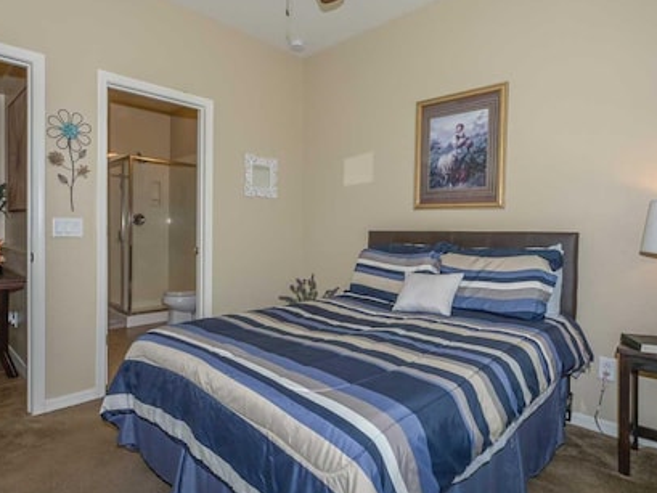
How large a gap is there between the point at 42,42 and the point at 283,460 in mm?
2788

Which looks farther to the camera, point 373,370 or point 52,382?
point 52,382

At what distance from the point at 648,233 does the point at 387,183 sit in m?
1.81

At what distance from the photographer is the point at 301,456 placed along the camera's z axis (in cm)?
118

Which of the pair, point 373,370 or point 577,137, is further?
point 577,137

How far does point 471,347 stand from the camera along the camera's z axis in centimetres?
182

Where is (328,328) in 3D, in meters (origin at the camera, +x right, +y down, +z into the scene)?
(0.00, 0.39, 2.11)

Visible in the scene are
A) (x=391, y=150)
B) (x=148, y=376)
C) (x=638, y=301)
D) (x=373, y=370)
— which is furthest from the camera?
(x=391, y=150)

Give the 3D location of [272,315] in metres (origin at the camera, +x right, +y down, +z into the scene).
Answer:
(-0.30, 0.37, 2.33)

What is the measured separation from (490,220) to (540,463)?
4.77ft

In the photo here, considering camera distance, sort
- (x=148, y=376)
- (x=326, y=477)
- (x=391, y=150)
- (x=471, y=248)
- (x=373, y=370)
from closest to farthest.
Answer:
(x=326, y=477) < (x=373, y=370) < (x=148, y=376) < (x=471, y=248) < (x=391, y=150)

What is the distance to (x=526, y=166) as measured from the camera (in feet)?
9.16

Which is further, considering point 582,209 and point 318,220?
point 318,220

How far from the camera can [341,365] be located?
1569 millimetres

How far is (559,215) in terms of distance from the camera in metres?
2.67

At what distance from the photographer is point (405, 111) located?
11.1ft

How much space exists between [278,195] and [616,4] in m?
2.73

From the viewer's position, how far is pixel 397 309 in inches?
101

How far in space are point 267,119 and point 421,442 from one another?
3.29 meters

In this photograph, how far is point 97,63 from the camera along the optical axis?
2.81m

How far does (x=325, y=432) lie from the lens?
1159 mm

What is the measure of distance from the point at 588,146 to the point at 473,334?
1392mm

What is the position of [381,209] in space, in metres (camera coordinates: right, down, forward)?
(0.43, -0.30, 3.57)
